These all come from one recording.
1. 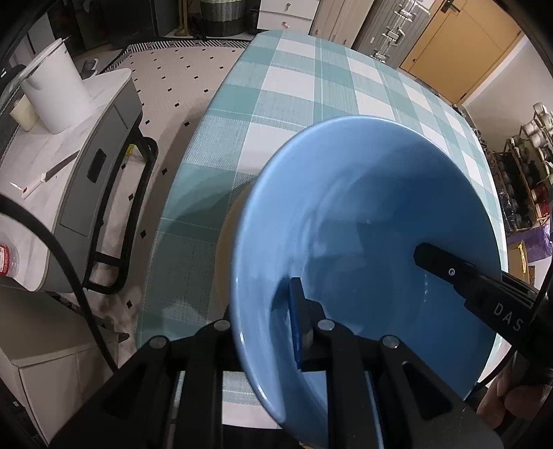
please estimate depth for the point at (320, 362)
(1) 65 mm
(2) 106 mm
1
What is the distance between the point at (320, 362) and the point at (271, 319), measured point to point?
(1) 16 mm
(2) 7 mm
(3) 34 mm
3
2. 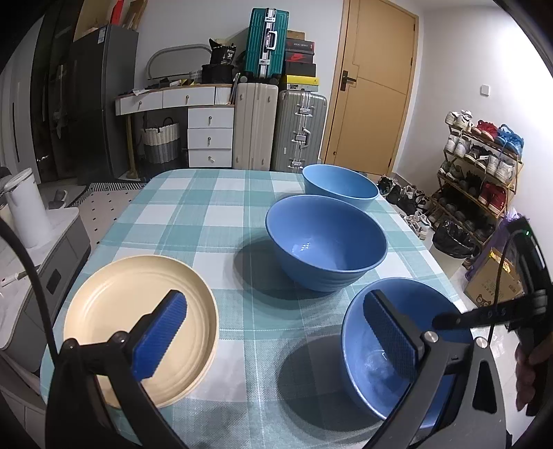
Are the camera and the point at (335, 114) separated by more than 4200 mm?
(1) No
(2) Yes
1
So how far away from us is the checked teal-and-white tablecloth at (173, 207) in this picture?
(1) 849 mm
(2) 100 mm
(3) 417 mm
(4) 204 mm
3
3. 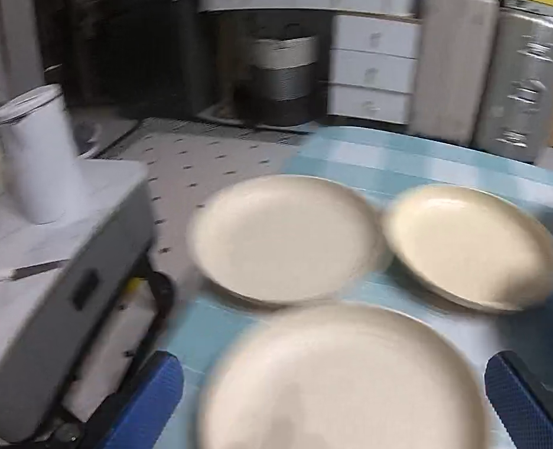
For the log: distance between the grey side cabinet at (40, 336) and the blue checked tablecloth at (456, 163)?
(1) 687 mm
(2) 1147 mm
1
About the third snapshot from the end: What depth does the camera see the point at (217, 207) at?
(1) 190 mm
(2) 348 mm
1
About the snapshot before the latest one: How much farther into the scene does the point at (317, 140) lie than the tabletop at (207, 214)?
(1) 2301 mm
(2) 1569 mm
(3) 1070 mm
3
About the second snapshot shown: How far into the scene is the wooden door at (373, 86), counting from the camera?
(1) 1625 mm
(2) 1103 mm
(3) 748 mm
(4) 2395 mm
1
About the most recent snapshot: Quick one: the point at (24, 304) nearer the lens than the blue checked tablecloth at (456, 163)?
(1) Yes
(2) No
1
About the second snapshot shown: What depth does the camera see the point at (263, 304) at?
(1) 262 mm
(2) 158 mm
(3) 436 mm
1
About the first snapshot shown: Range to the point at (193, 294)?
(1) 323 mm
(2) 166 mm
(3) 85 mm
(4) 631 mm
2
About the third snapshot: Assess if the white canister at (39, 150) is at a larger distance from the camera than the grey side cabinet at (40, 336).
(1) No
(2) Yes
2
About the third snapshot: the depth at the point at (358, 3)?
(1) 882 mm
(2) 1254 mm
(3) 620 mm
2
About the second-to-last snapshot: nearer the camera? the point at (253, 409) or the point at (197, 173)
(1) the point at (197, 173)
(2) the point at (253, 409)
2
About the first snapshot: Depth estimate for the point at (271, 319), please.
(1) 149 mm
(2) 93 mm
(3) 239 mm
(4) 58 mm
2
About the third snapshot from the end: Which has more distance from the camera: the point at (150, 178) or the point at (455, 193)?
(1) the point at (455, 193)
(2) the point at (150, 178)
2
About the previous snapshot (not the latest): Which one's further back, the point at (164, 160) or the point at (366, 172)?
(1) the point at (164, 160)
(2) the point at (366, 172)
2
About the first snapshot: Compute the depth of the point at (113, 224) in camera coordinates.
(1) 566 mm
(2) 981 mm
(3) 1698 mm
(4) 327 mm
1
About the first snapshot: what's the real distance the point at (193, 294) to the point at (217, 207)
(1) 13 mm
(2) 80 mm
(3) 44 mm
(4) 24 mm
2
